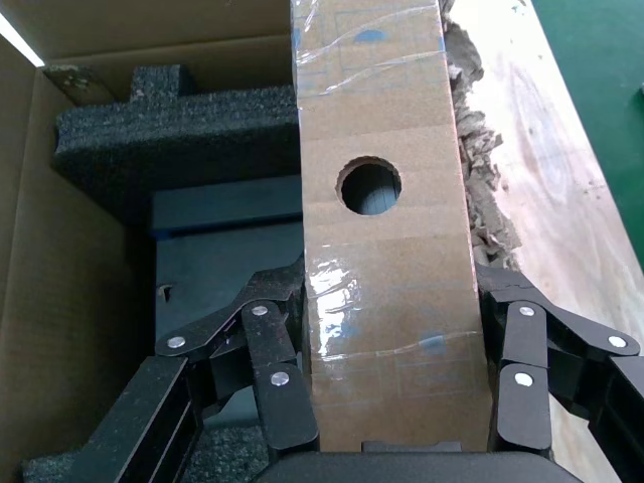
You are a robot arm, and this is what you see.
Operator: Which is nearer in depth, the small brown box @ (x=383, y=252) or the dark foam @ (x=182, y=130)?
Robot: The small brown box sits closer.
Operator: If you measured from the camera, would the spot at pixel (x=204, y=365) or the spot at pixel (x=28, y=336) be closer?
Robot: the spot at pixel (x=204, y=365)
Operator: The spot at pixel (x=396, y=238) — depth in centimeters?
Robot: It's roughly 12.8 centimeters from the lens.
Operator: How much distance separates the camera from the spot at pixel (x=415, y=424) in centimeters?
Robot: About 11.8 centimeters.
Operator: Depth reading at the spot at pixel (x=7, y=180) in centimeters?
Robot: Depth: 33.7 centimeters.
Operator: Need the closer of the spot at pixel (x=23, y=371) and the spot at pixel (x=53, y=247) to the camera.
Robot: Closer: the spot at pixel (x=23, y=371)
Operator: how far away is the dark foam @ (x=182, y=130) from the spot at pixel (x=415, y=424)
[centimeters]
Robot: Close to 31.7 centimeters.
